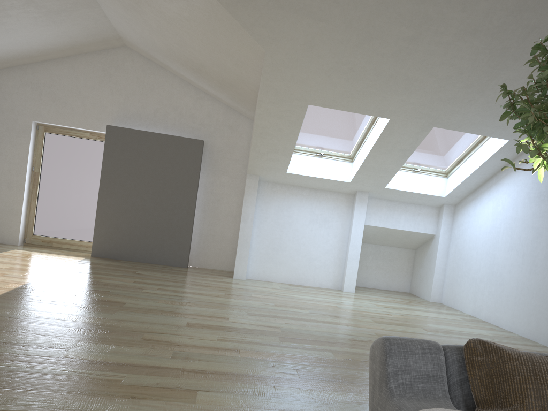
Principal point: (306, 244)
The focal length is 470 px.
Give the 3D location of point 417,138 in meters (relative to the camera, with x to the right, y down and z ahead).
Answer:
(1.48, -1.42, 6.36)

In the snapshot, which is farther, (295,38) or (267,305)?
(267,305)

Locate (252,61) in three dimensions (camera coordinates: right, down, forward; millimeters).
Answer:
(-629, -2134, 5535)

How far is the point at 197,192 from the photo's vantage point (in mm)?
8340

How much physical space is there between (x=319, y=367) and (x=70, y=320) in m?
2.04

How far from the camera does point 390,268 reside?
918 centimetres

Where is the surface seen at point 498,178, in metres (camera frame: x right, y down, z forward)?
(2.83, -0.98, 7.01)

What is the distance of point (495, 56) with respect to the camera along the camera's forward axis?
483cm

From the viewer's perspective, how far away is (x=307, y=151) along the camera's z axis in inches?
298

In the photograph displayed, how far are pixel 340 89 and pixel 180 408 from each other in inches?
165

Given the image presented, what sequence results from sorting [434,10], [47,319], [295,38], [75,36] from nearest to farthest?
[47,319]
[434,10]
[295,38]
[75,36]

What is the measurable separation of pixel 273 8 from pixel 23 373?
145 inches

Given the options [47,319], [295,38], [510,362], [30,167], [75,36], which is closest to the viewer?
[510,362]

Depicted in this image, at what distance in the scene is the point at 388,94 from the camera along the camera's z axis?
552cm

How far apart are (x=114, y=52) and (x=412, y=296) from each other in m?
6.82

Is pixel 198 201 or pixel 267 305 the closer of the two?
pixel 267 305

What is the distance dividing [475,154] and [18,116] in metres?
7.53

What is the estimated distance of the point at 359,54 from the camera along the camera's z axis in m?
4.94

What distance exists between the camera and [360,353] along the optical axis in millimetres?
4020

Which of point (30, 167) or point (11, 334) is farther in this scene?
point (30, 167)

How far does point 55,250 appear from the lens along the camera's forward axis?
8.19 meters

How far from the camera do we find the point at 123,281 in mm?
5984

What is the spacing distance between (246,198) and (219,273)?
1439mm
